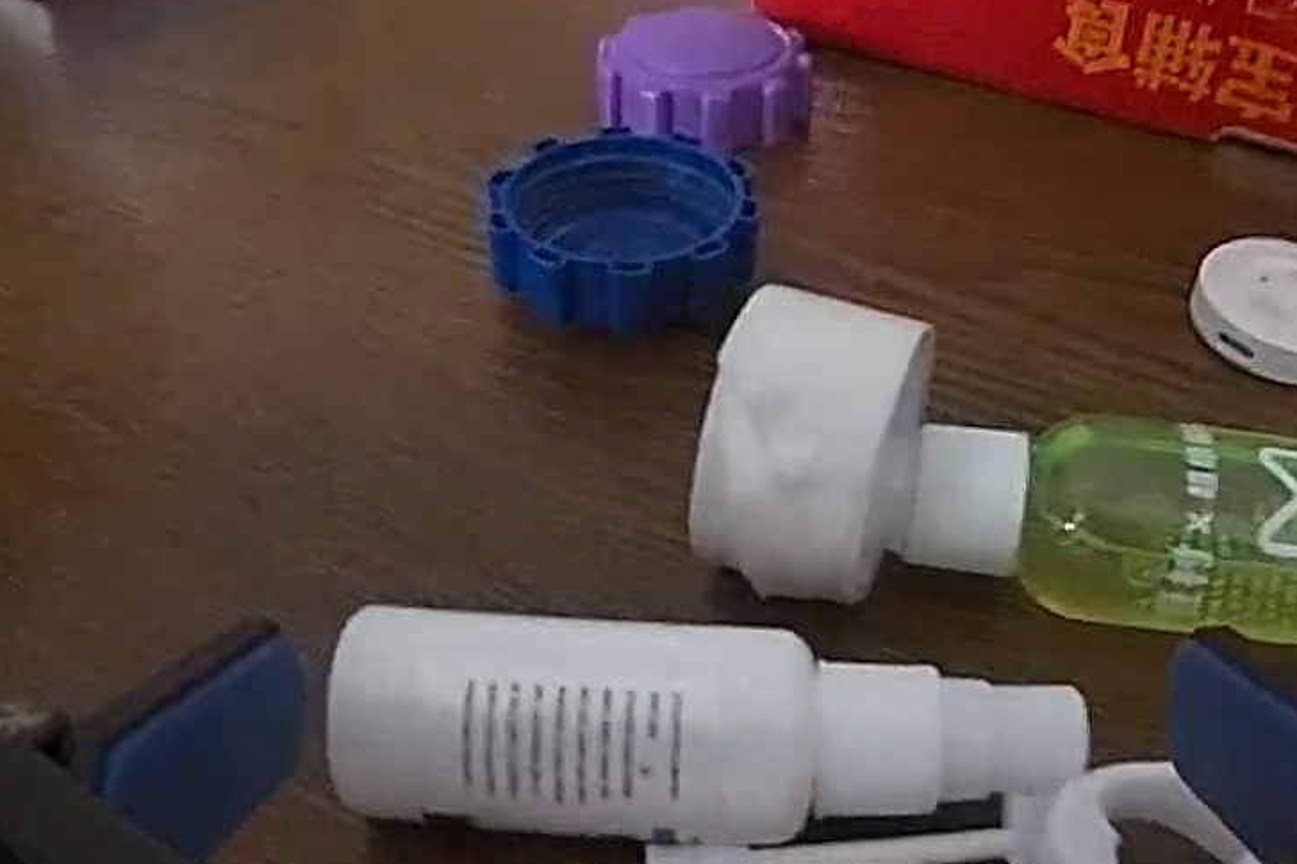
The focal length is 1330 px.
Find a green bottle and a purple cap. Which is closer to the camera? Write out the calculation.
Green bottle: at (1117, 520), depth ≈ 18.7 cm
Purple cap: at (721, 77), depth ≈ 31.1 cm
Compare the depths: 18.7 < 31.1
Closer: green bottle
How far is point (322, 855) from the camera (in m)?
0.165
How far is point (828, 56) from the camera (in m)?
0.362
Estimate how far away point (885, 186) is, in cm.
30.7
